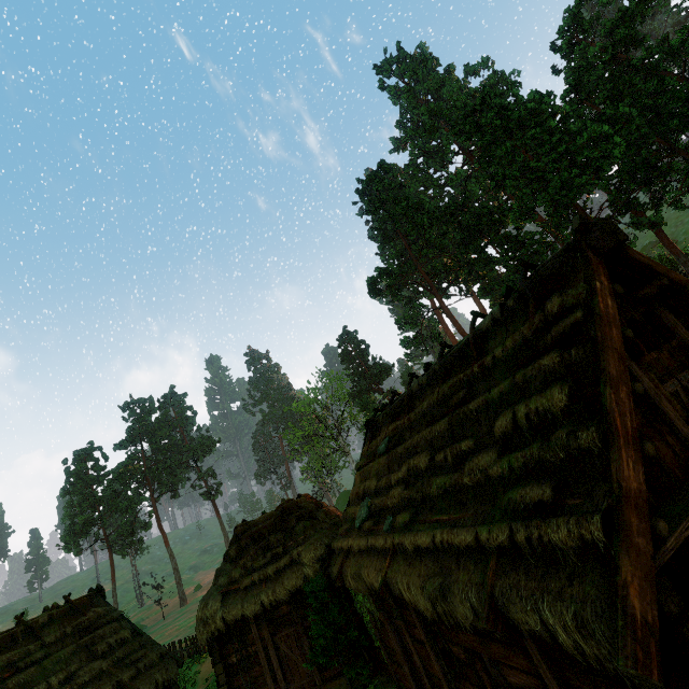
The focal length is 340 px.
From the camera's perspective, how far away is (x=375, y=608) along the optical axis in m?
10.6

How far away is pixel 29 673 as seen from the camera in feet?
43.3

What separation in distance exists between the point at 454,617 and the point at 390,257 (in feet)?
130

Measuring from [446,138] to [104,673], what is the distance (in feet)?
184

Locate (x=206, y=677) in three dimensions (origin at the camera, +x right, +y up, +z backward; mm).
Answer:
(-8439, -20326, -21016)

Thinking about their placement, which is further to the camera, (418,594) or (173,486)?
(173,486)

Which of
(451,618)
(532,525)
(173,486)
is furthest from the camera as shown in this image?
(173,486)

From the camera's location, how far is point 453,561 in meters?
6.16

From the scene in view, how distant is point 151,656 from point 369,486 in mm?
13431

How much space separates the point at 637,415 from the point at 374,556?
7.49m

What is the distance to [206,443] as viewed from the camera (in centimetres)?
6356

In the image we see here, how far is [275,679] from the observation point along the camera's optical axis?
13320 millimetres

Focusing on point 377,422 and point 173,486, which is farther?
point 173,486

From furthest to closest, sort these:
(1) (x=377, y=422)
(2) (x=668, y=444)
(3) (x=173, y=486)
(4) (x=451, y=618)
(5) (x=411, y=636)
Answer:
(3) (x=173, y=486) > (1) (x=377, y=422) > (5) (x=411, y=636) > (4) (x=451, y=618) > (2) (x=668, y=444)

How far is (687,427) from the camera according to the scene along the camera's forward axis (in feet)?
17.1

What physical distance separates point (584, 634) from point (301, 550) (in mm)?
12609

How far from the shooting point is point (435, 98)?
5678 cm

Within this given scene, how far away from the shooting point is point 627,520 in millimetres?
3637

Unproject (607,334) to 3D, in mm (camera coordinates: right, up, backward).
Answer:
(3910, 152, -5117)

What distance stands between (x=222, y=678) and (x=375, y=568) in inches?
395

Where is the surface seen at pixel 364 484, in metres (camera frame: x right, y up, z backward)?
(0.74, -5.25, -12.87)

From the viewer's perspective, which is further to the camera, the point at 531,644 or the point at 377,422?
the point at 377,422

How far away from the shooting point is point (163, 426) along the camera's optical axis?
6544 cm
